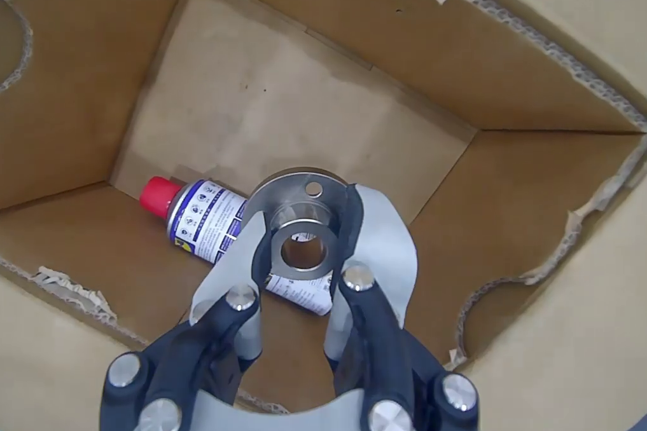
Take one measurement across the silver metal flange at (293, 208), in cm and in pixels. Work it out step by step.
Physical span ≈ 4.6 cm
Opposite edges: (282, 276), (301, 168)
Span in the image = sqrt((301 - 282)^2 + (276 - 168)^2) = 110 px
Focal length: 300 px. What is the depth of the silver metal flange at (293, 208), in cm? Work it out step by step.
Depth = focal length * physical span / span in the image = 300 * 4.6 / 110 = 12.5 cm
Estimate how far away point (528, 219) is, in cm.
16.3
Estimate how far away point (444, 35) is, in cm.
14.5
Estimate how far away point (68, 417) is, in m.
0.180
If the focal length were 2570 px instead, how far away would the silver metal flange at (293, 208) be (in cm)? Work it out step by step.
Depth = focal length * physical span / span in the image = 2570 * 4.6 / 110 = 107.5 cm
